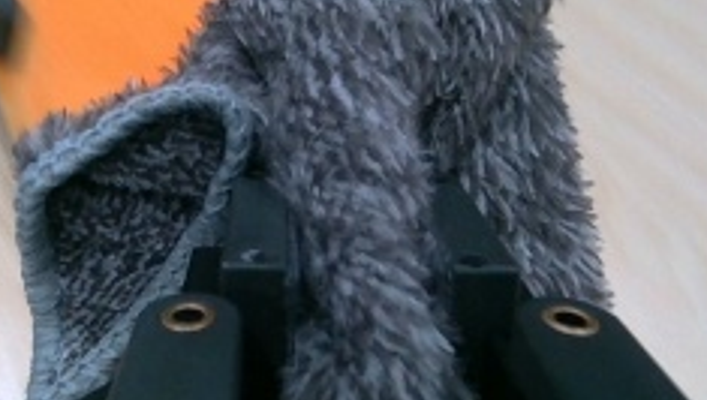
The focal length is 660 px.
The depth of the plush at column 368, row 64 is 3 in.
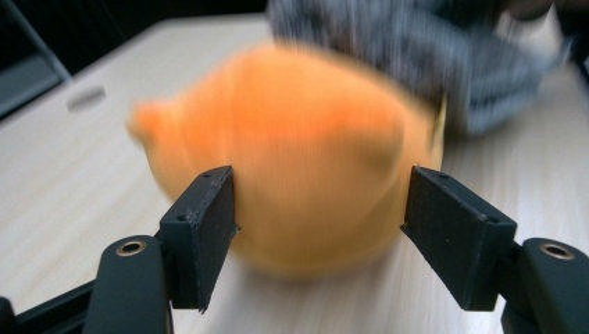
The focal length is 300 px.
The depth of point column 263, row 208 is 4 in.
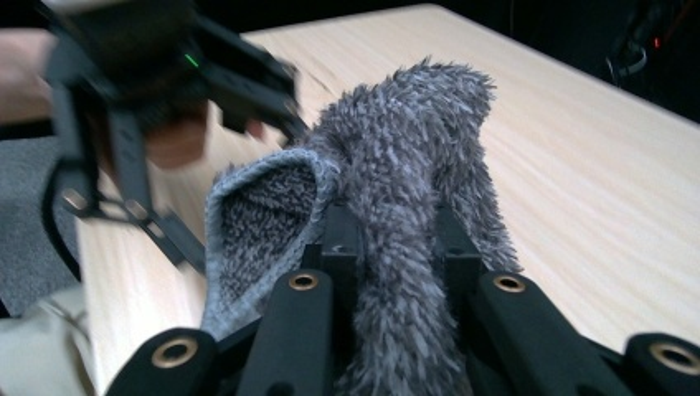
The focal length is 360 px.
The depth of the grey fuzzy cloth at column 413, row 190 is 3 in.
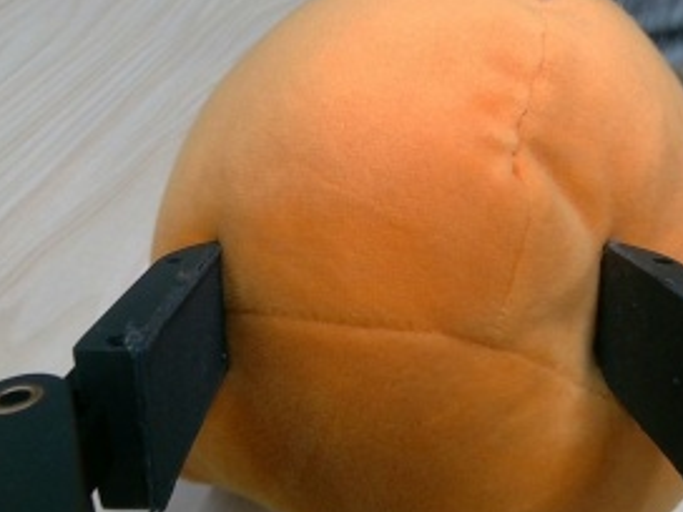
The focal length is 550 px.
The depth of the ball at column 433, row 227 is 3 in.
